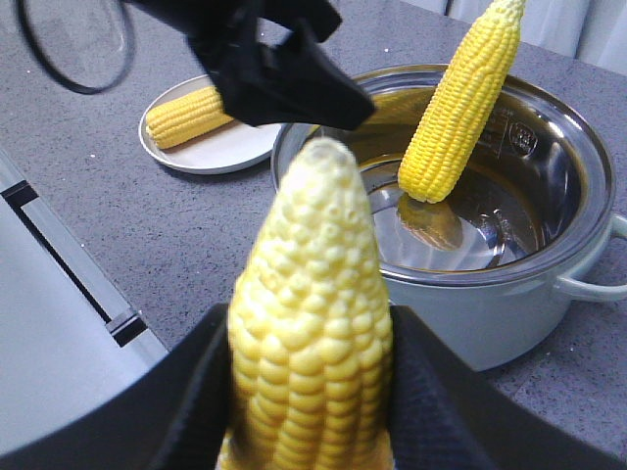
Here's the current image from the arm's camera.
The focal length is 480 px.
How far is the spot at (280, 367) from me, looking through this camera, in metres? About 0.094 m
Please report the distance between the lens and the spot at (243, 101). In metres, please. About 0.262 m
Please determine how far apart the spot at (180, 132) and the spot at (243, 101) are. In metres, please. About 0.330 m
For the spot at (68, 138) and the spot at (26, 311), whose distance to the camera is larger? The spot at (26, 311)
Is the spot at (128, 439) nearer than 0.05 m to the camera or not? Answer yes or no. No
